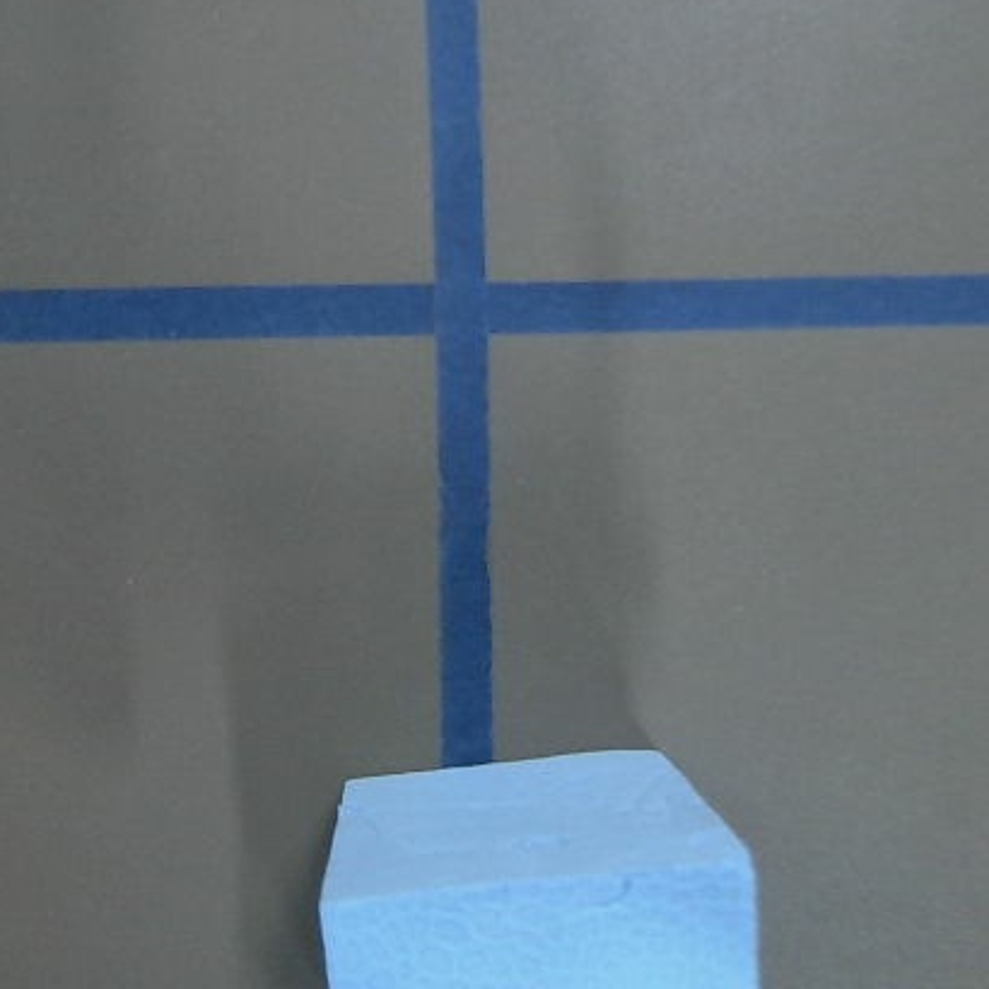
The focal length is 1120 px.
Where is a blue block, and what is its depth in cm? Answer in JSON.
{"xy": [584, 869], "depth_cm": 15.2}
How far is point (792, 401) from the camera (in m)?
0.218
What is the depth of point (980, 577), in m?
0.218
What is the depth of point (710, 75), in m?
0.219
